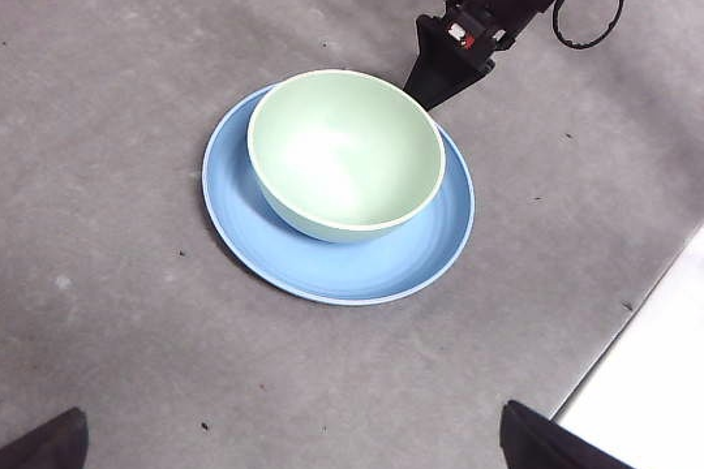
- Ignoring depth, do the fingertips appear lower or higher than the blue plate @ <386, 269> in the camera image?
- Lower
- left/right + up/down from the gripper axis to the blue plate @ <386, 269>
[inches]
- 2.5in right and 2.8in down
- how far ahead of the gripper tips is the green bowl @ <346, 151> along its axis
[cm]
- 36.8cm
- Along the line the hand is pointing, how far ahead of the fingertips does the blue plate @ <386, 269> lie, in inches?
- 11.7in
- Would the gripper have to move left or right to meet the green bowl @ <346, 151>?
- Right
